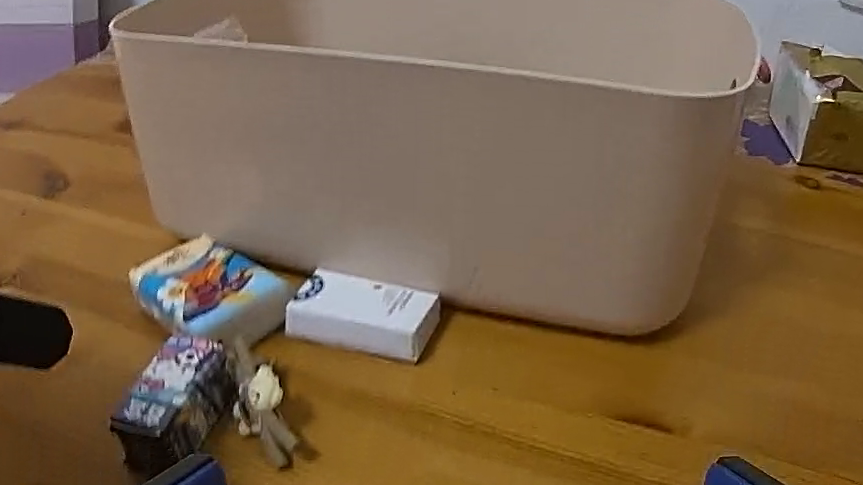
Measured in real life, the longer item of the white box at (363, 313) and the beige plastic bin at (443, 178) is the beige plastic bin.
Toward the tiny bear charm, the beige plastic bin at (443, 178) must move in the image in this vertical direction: down.
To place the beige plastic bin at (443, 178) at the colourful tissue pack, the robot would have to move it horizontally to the left in the image.
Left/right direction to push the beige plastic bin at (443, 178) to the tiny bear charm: left.
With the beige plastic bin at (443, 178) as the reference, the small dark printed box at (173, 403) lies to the left in the picture.
